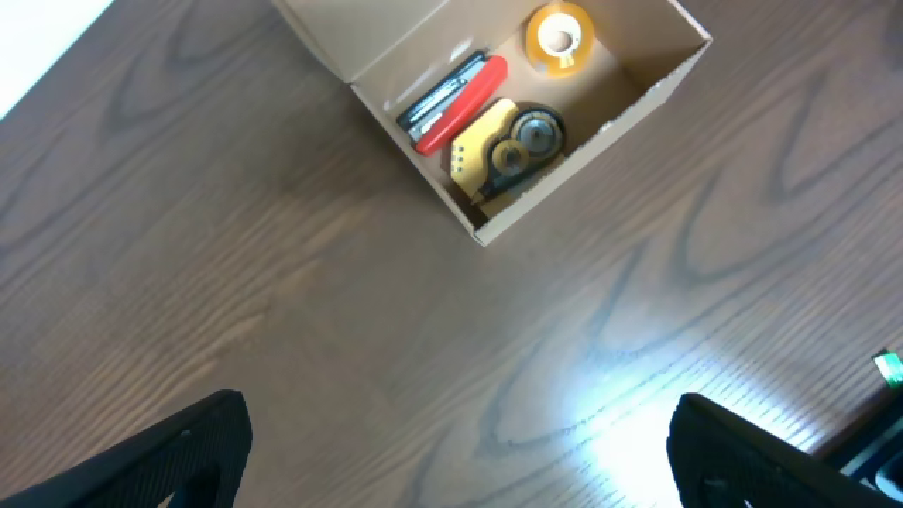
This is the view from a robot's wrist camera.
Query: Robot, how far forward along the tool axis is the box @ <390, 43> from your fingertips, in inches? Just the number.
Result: 10.5
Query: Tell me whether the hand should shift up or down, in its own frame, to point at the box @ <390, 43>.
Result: up
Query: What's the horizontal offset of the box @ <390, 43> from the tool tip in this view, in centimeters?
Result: 4.4 left
